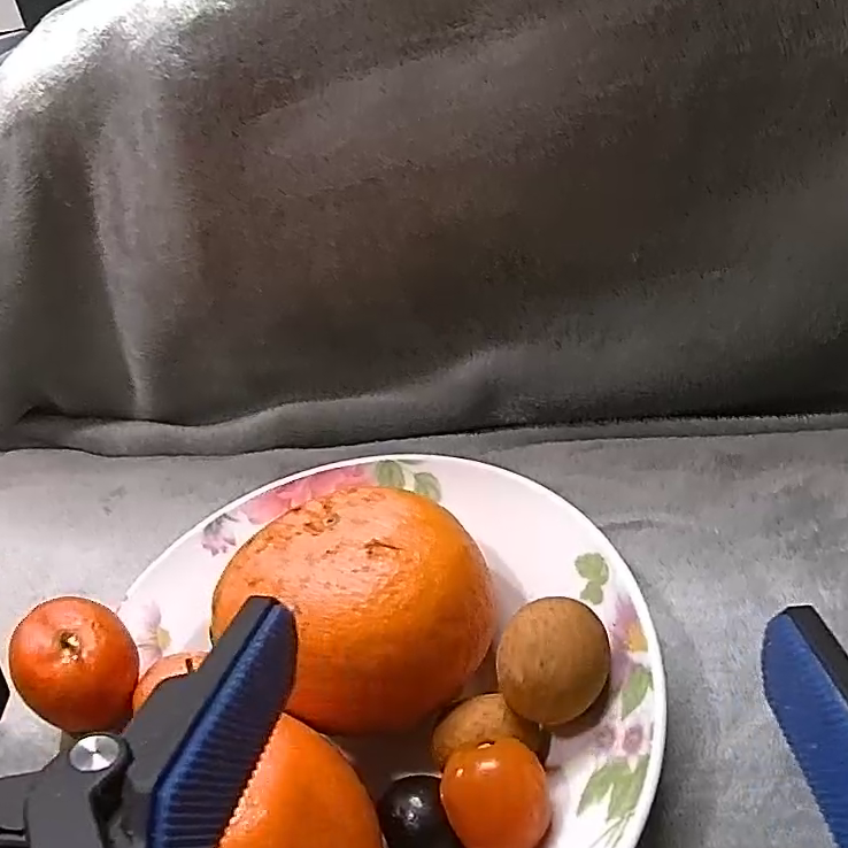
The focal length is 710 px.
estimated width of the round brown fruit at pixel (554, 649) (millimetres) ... 25
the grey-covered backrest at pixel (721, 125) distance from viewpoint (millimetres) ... 186
